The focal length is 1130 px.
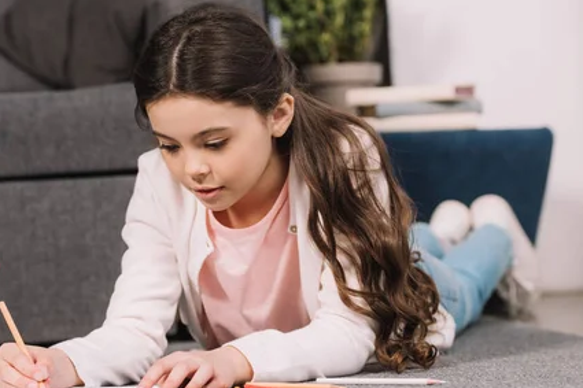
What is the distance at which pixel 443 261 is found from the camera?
201 centimetres

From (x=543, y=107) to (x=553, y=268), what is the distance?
1.36 feet

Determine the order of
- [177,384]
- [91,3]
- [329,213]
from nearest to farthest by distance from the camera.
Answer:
[177,384] < [329,213] < [91,3]

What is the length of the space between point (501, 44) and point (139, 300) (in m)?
1.81

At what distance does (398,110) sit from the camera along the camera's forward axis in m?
2.55

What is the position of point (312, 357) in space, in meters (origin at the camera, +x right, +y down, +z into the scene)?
(0.02, 0.19, 1.28)

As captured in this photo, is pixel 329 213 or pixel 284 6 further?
pixel 284 6

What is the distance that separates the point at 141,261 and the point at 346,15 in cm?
170

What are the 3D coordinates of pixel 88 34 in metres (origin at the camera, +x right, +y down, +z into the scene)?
(-0.43, -0.33, 2.39)

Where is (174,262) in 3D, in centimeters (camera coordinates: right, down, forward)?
(-15, 9, 145)

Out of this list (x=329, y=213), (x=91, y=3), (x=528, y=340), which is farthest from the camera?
(x=91, y=3)

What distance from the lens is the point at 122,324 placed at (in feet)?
4.46

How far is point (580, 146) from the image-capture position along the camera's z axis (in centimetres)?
291

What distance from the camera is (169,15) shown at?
215 centimetres

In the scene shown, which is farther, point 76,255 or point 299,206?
point 76,255

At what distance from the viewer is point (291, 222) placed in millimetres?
1427

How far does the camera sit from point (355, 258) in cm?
138

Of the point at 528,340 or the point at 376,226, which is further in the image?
the point at 528,340

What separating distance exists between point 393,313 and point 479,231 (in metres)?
0.83

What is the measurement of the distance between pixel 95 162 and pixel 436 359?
0.74 m

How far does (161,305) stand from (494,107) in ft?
5.63

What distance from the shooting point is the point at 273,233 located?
1.45 metres

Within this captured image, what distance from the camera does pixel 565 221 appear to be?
2.90 metres
